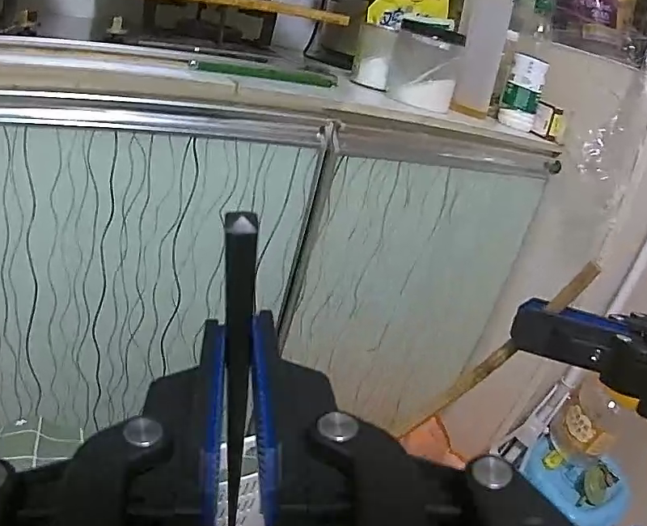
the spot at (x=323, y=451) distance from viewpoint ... 7.8 centimetres
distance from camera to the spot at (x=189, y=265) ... 60.9 centimetres
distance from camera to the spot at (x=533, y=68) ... 71.9 centimetres
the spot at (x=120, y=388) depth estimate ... 67.2 centimetres
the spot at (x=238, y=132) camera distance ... 54.4 centimetres
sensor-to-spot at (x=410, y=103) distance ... 67.3 centimetres
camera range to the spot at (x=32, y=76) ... 42.1 centimetres
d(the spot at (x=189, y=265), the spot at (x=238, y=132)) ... 18.0 centimetres
